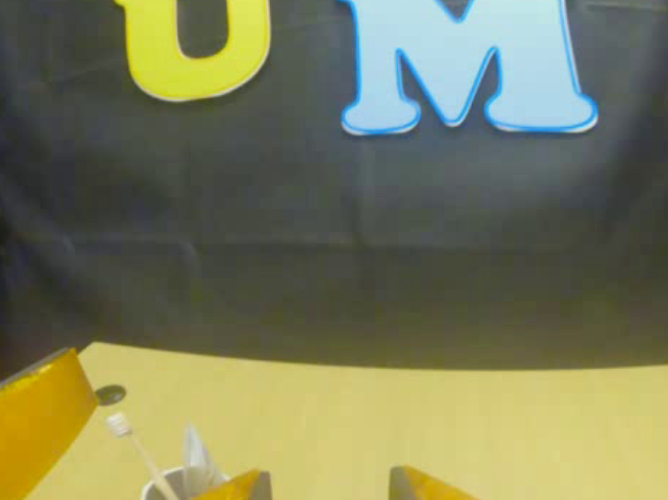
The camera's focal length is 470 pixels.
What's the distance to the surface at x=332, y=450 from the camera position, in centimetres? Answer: Close to 46.9 centimetres.
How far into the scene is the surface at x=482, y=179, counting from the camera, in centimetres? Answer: Roughly 56.0 centimetres from the viewpoint.
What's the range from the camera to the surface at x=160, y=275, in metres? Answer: Close to 0.758 metres.
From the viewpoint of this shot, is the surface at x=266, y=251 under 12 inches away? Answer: no
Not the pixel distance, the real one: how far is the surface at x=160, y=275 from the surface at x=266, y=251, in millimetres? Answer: About 216 millimetres apart.
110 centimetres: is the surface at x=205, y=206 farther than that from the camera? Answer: no
